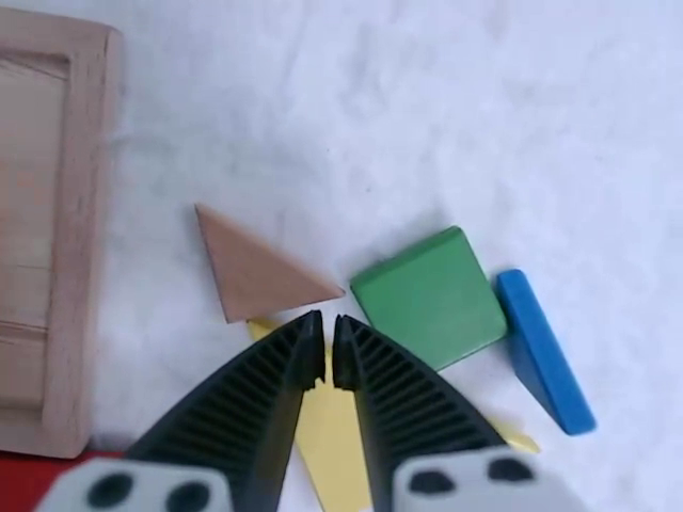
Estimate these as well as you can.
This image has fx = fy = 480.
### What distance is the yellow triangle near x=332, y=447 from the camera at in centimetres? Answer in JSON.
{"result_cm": 14.5}

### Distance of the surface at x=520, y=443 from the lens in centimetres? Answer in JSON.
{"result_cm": 15.1}

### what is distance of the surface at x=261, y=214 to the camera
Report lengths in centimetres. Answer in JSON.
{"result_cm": 14.0}

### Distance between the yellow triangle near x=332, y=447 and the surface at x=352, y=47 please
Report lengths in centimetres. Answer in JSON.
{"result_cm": 11.5}

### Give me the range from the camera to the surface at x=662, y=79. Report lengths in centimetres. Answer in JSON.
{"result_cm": 13.7}

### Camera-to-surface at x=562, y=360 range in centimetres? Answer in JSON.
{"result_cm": 12.7}

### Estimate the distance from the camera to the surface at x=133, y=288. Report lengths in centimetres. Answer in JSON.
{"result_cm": 14.2}

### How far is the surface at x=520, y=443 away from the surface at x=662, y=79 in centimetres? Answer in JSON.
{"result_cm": 11.5}

